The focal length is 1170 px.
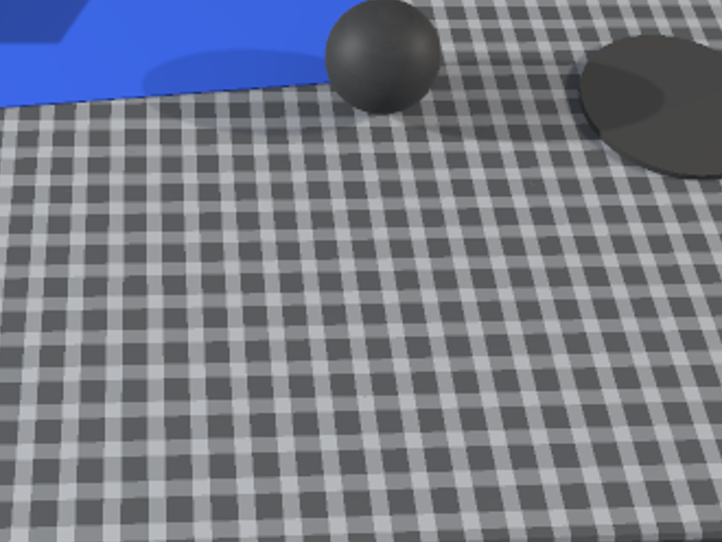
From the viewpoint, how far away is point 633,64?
0.624 meters

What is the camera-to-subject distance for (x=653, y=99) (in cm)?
61.1

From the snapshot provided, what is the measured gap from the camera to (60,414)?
1.546ft

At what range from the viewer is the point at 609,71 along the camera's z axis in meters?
0.619

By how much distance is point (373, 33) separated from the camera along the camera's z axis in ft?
1.778
